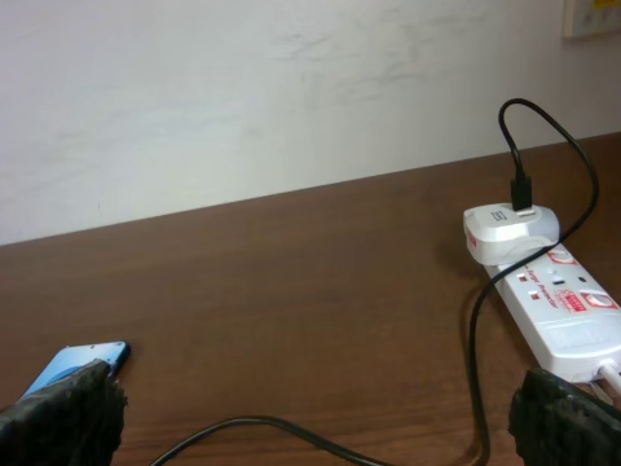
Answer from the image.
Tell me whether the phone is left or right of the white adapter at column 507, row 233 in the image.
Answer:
Left.
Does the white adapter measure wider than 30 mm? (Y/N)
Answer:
Y.
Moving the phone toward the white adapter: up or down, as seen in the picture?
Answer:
Up.
